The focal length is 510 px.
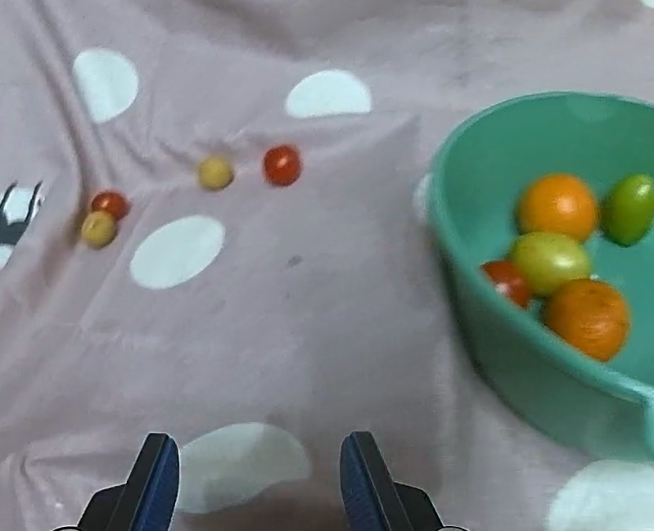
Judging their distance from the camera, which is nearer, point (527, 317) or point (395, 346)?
point (527, 317)

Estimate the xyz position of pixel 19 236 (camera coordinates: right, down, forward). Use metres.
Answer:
(-0.247, -0.028, 0.354)

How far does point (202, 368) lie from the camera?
0.828 ft

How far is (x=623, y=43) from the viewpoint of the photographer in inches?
14.20

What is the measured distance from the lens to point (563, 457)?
18.7 centimetres

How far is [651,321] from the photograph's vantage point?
231mm

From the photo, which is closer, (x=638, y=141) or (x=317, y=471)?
(x=317, y=471)

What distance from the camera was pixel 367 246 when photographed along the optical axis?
28.1 centimetres

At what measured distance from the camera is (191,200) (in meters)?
0.375

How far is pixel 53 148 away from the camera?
37.2 cm

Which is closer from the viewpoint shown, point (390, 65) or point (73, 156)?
point (73, 156)

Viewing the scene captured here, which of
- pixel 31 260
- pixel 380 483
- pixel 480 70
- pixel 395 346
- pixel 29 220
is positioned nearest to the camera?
pixel 380 483

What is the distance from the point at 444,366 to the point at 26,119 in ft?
1.302

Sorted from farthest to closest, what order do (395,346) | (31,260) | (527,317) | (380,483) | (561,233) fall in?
(31,260)
(561,233)
(395,346)
(527,317)
(380,483)

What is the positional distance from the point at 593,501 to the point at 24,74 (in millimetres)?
518

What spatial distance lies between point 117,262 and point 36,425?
14.9 cm

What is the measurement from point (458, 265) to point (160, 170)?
293mm

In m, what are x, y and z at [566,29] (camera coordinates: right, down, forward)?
(0.212, -0.207, 0.370)

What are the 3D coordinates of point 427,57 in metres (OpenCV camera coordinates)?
(0.087, -0.174, 0.393)

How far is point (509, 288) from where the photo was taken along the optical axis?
230mm

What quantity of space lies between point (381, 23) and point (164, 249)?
25.2cm

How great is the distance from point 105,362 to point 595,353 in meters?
0.256

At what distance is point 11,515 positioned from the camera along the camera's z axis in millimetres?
174
